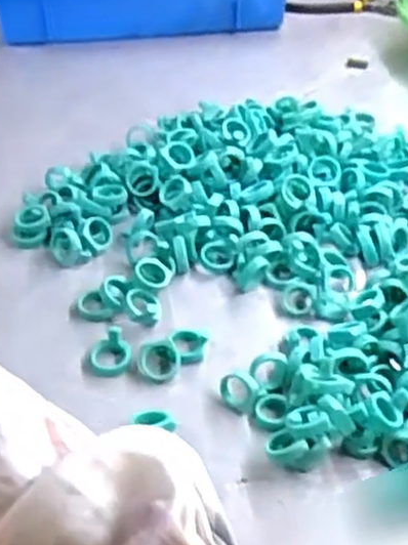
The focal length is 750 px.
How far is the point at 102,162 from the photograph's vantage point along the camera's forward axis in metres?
0.679

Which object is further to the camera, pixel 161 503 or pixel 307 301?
pixel 307 301

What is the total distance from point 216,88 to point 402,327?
42.2 centimetres

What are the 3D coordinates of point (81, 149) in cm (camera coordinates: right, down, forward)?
(-12.4, -12.3, 77.1)

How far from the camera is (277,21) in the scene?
0.956m

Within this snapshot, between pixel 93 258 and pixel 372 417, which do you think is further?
pixel 93 258

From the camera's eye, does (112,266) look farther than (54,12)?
No

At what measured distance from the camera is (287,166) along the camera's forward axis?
0.650 metres

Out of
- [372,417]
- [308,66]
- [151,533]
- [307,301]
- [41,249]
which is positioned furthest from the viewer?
[308,66]

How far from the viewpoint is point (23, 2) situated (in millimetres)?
913

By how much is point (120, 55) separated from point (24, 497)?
75.1cm

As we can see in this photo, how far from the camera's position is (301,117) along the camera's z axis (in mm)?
727

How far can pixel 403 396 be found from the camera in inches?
18.42

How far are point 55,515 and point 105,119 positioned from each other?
1.963ft

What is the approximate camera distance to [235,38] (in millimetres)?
952

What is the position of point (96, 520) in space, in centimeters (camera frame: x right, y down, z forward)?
(-4.0, 9.2, 27.2)

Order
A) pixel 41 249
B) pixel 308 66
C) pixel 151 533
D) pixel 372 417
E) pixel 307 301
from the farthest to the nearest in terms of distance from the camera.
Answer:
pixel 308 66 → pixel 41 249 → pixel 307 301 → pixel 372 417 → pixel 151 533

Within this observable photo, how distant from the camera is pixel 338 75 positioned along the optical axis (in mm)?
863

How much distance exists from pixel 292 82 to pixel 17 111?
29.5 cm

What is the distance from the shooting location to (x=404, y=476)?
453 millimetres

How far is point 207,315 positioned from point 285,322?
0.059m

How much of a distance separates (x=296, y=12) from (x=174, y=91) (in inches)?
10.31

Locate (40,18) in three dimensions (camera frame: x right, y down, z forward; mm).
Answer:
(-198, -304, 934)
